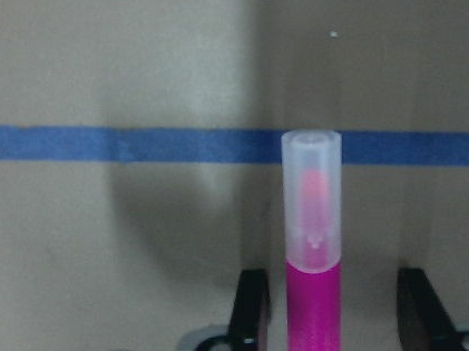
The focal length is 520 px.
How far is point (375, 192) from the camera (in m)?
0.15
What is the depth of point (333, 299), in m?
0.14
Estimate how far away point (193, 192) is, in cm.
14.7
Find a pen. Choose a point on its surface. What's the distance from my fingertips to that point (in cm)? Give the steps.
Where the fingertips would meet: at (331, 299), depth ~ 16.0 cm
Pen: at (309, 150), depth ~ 13.4 cm
Forward = object depth - fingertip depth = 13.4 - 16.0 = -2.6 cm
Right of the fingertips ~ -0.8 cm
Down from the fingertips ~ -4.8 cm
Distance = sqrt(forward**2 + right**2 + down**2) = sqrt((-2.6)**2 + (-0.8)**2 + (-4.8)**2) = 5.5 cm
